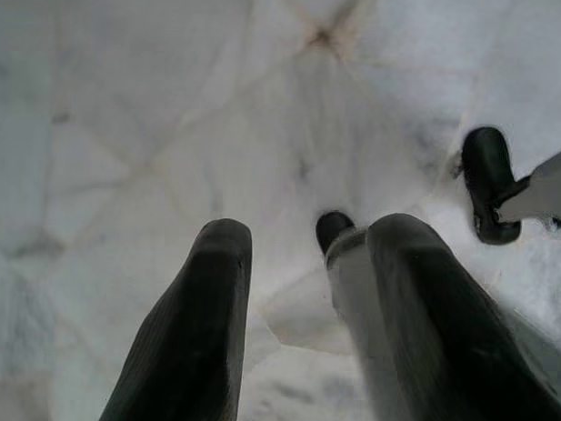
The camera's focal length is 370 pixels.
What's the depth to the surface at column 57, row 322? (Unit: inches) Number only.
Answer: 26.5
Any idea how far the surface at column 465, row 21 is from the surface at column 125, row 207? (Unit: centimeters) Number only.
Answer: 63.4
